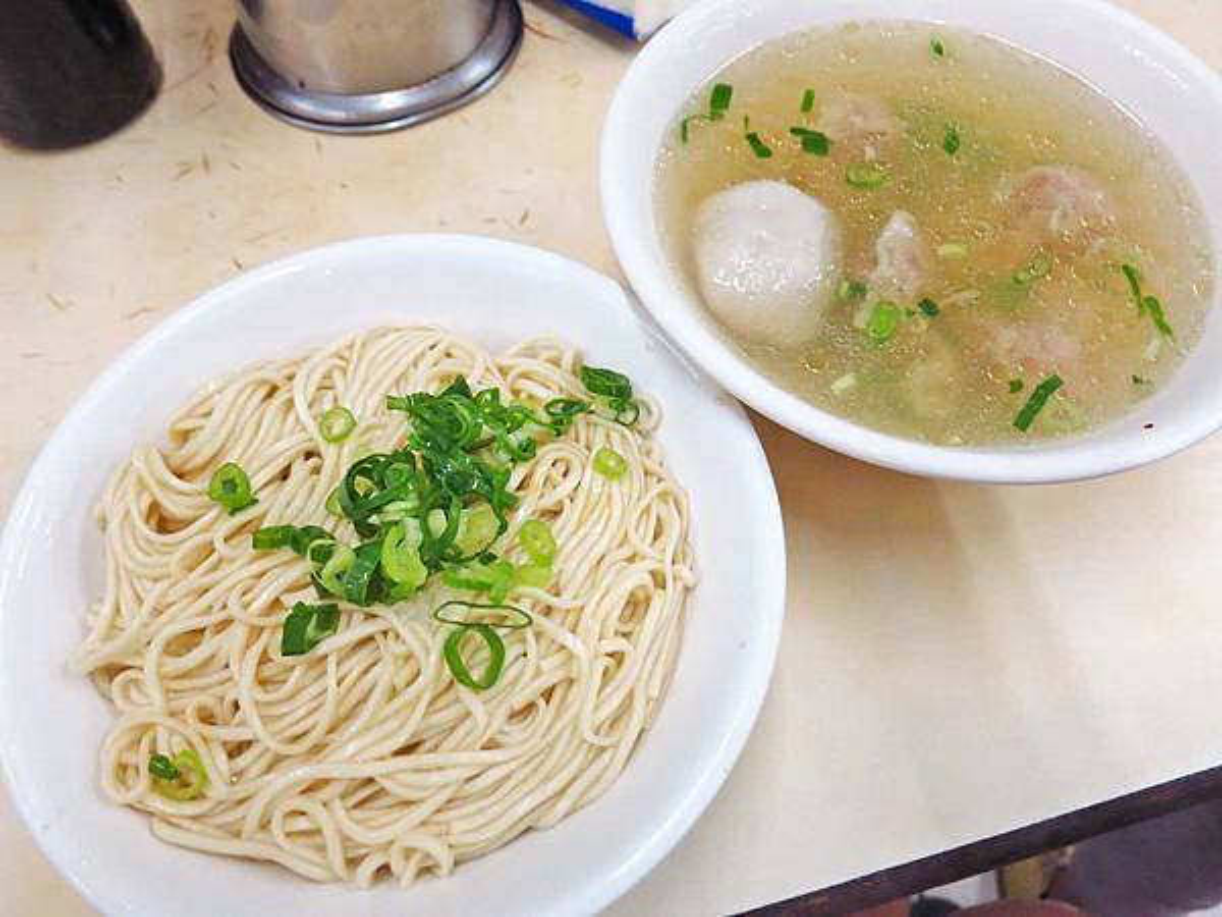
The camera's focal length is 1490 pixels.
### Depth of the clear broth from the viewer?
about 15.7 inches

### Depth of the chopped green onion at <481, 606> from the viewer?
about 13.3 inches

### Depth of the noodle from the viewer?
about 13.4 inches

